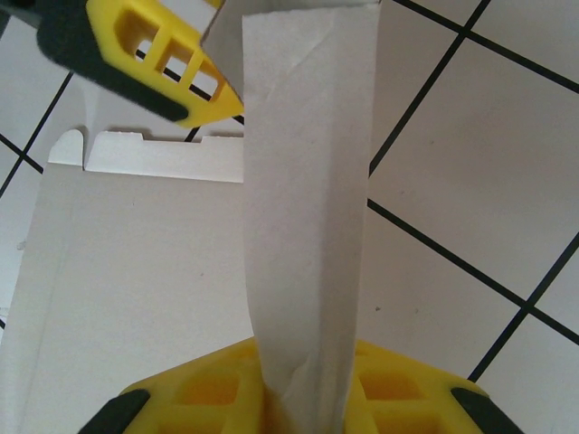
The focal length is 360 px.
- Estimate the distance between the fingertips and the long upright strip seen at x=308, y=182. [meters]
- Approx. 0.054 meters
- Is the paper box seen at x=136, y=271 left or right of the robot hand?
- Left
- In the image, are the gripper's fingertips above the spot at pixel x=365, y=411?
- Yes
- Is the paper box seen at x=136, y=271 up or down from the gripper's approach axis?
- Down
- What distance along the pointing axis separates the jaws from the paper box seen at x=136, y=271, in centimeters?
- Approx. 11.2 centimeters
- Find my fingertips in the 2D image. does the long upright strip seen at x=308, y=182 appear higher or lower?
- Higher
